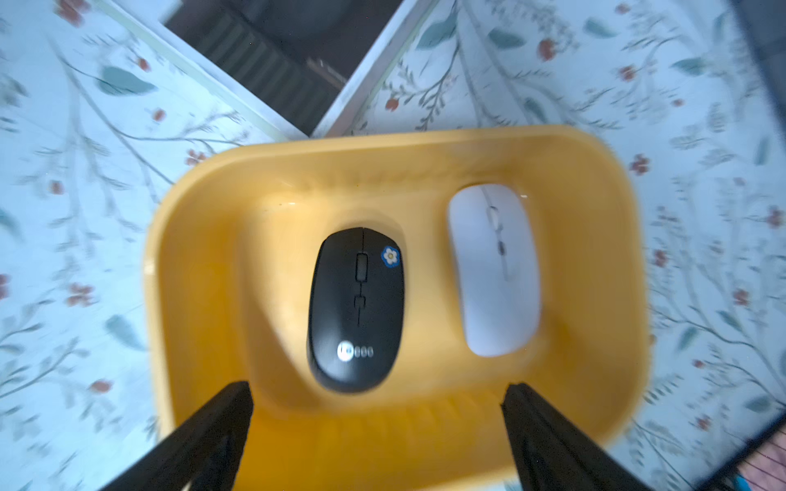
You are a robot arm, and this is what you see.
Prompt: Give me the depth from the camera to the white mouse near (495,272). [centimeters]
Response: 18.0 centimeters from the camera.

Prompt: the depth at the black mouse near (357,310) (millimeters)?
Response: Close to 158 millimeters.

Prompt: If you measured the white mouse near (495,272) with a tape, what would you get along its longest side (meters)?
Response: That's around 0.113 meters.

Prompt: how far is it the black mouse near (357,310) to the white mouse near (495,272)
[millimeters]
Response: About 93 millimeters apart.

